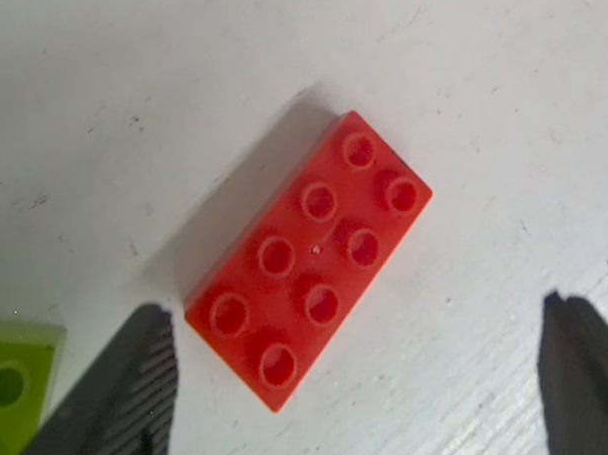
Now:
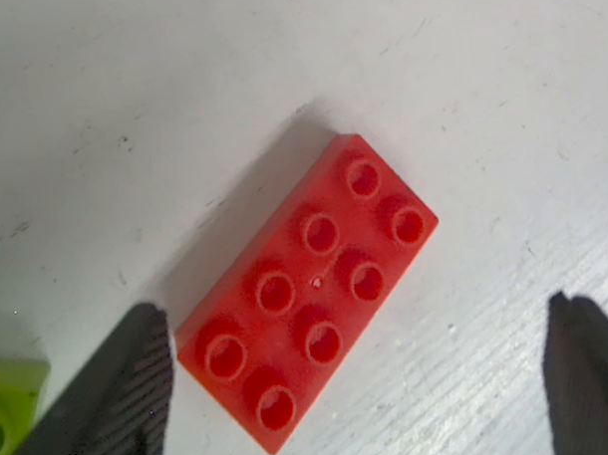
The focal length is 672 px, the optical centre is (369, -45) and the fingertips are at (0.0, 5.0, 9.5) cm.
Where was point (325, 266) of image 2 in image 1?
[324, 233]
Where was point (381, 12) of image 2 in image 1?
[377, 1]
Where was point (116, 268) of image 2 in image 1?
[128, 239]
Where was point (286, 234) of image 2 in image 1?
[287, 202]
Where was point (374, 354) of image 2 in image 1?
[374, 325]
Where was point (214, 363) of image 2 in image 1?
[219, 322]
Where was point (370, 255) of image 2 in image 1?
[367, 222]
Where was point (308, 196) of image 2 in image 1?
[307, 168]
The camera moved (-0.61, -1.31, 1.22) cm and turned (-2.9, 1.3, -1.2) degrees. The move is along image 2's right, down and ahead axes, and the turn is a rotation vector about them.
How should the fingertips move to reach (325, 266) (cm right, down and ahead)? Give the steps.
Same point in image 1: (324, 233)
Lens distortion: small
With the camera's turn undone = (324, 233) rotated by (2.9, -1.3, 1.2) degrees = (304, 193)
Shift in y = 193 - 266 = -73 px
Pixels from centre = 193 - (-45) = 238 px
Depth = (focal length * move down - pixels from centre * move ahead) / shift = (672 * (-1.31) - 238 * 1.22) / (-73) = (-880.32 - 290.36) / (-73) = -1170.68 / (-73) = 16.0 cm
Right of the camera ~ -1.0 cm
Down from the camera ~ 7.0 cm
From the fingertips = (right, down, depth) - fingertips = (-1.0, 7.0, 16.0) - (0.0, 5.0, 9.5) = (-1.0, 2.0, 6.5) cm
Would closing now pinch that exact spot? no
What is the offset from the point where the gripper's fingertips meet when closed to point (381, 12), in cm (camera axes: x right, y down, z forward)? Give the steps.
Same point in image 1: (377, 1)
Lens distortion: small
With the camera's turn undone = (377, 1) rotated by (2.9, -1.3, 1.2) degrees = (361, -33)
Shift in y = -33 - 12 = -45 px
Pixels from centre = -33 - (-45) = 12 px
Depth = (focal length * move down - pixels from centre * move ahead) / shift = (672 * (-1.31) - 12 * 1.22) / (-45) = (-880.32 - 14.64) / (-45) = -894.96 / (-45) = 19.9 cm
Right of the camera = (x - centre x) * depth / focal length = (381 - 369) * 19.9 / 672 = 0.4 cm
Down from the camera = (y - centre y) * depth / focal length = (12 - (-45)) * 19.9 / 672 = 1.7 cm
From the fingertips = (right, down, depth) - fingertips = (0.4, 1.7, 19.9) - (0.0, 5.0, 9.5) = (0.4, -3.3, 10.4) cm
Would closing now pinch that exact spot? no
